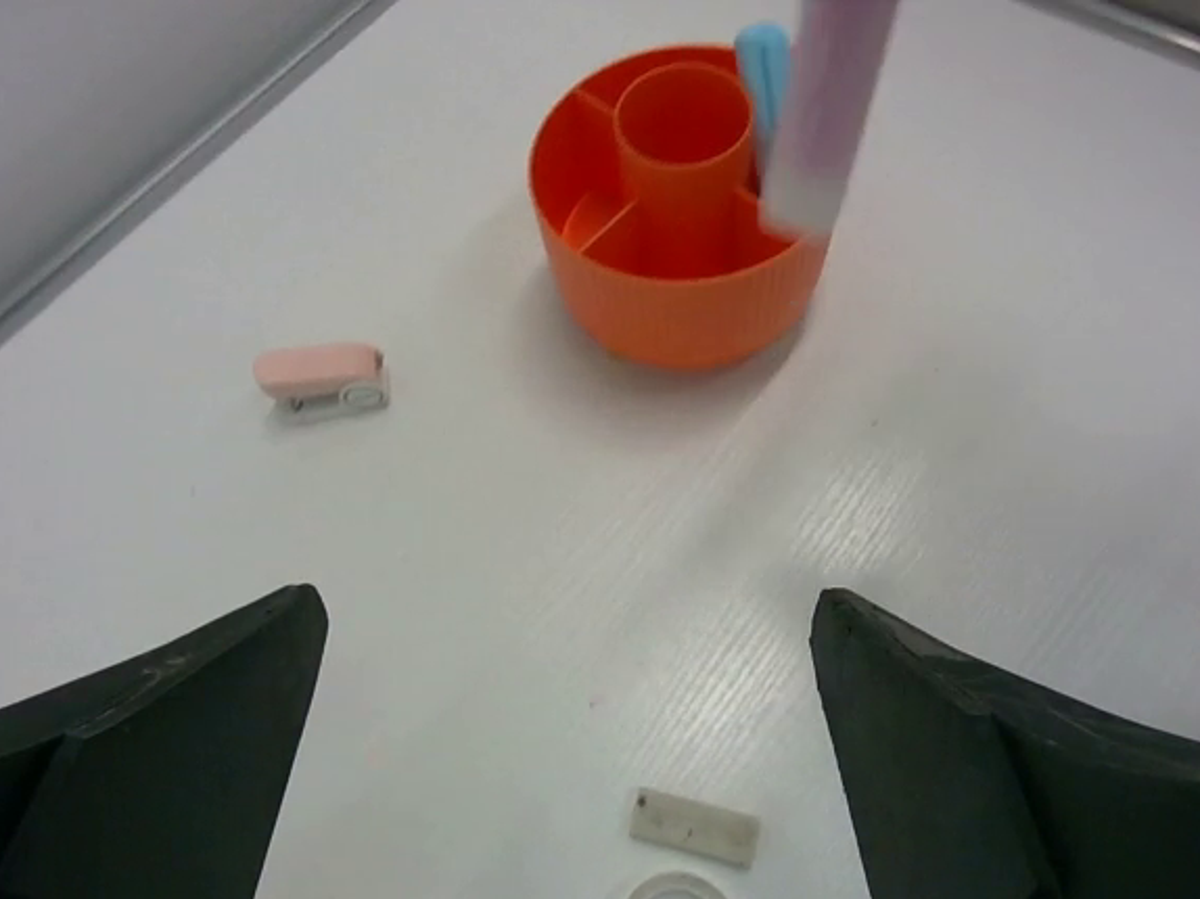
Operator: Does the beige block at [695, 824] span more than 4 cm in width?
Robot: No.
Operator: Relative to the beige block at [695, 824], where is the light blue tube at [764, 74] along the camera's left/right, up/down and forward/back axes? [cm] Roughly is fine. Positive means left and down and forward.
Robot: (-3, -33, +0)
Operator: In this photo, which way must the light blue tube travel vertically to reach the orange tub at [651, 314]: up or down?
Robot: down
